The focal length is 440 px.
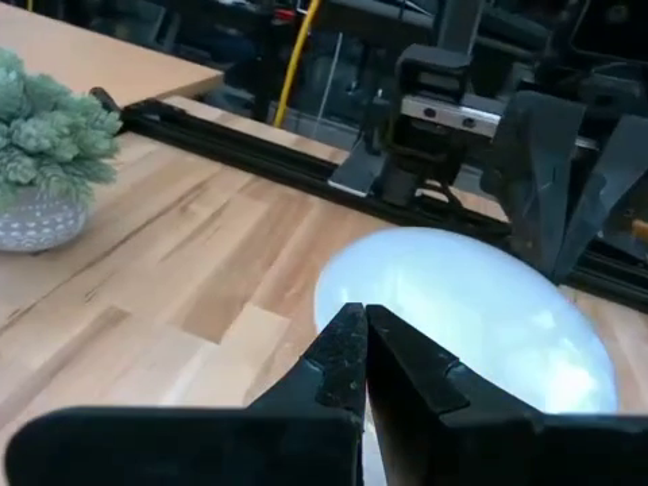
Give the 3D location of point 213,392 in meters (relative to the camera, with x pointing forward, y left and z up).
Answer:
(0.281, 0.072, -0.097)

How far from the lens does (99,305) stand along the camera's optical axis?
316mm

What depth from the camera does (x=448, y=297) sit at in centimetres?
15.2

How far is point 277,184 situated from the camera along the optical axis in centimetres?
55.2

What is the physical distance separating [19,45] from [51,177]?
0.714 metres

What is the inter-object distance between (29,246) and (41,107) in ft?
0.342

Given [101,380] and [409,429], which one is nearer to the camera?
[409,429]

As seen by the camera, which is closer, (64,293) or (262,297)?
(64,293)

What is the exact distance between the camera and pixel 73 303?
0.312 meters

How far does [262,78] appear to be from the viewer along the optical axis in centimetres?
221.9

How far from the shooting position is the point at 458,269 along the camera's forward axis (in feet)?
0.524

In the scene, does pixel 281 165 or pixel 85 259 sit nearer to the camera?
pixel 85 259

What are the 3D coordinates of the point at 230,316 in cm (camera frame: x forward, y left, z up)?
(34.0, 7.4, -5.8)

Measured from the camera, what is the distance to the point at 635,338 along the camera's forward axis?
460 millimetres

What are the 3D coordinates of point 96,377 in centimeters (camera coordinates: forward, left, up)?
(26.8, 14.3, -8.4)

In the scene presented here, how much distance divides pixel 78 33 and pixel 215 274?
0.877 metres

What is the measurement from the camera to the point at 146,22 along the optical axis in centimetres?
265.9

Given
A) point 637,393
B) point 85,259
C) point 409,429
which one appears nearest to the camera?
point 409,429

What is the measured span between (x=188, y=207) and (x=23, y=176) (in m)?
0.191

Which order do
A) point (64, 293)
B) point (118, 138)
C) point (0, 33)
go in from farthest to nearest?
1. point (0, 33)
2. point (118, 138)
3. point (64, 293)

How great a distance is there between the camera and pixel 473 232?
525mm

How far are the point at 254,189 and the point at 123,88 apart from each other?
0.375 metres
